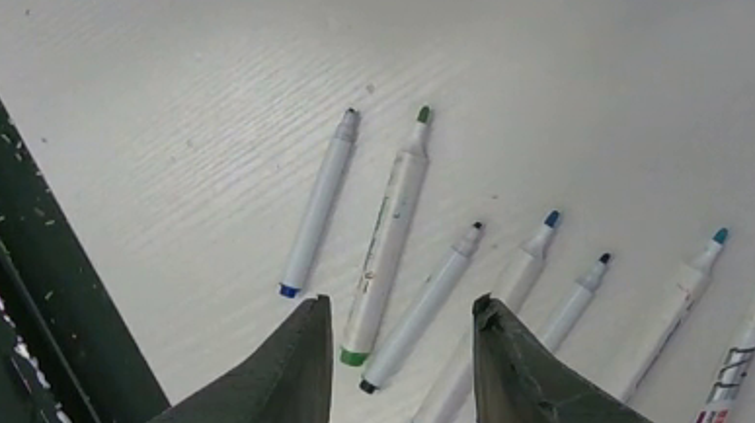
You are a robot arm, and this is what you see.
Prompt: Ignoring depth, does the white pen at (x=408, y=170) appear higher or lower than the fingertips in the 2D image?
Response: higher

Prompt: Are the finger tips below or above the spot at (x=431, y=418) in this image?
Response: above

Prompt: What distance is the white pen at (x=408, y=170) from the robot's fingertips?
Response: 169 mm

